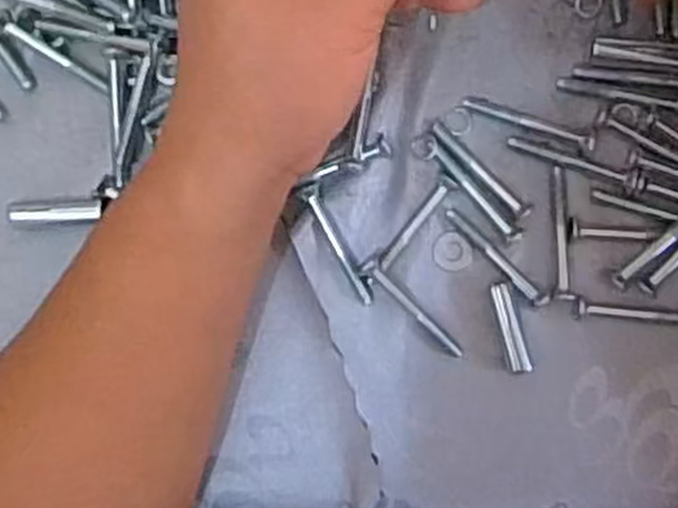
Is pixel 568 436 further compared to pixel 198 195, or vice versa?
pixel 568 436

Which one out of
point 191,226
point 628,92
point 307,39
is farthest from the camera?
point 628,92

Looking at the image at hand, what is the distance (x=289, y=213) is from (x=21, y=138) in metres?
0.118

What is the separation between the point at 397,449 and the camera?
360 millimetres

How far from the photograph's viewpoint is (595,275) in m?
0.355

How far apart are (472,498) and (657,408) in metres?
0.089

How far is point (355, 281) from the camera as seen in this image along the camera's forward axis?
1.178 feet

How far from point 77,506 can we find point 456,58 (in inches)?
9.04

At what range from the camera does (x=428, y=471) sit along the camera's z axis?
1.184 ft

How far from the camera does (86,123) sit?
37.2 centimetres

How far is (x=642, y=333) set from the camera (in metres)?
0.351

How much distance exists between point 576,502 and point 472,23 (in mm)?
210

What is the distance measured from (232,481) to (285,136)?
0.169m

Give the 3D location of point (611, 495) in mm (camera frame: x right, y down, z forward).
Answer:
(119, 105, 356)

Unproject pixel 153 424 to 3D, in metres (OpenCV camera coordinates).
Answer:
(-0.066, 0.061, 0.307)

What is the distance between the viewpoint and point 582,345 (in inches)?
13.91

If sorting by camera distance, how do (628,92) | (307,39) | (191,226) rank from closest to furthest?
1. (307,39)
2. (191,226)
3. (628,92)

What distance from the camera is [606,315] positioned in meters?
0.351

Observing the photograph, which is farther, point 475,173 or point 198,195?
point 475,173

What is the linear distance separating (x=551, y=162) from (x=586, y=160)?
0.015 meters

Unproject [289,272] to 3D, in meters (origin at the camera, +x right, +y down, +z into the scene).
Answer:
(-0.021, 0.008, 0.363)

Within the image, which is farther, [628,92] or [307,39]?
[628,92]

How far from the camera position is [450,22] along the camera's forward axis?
35.9cm
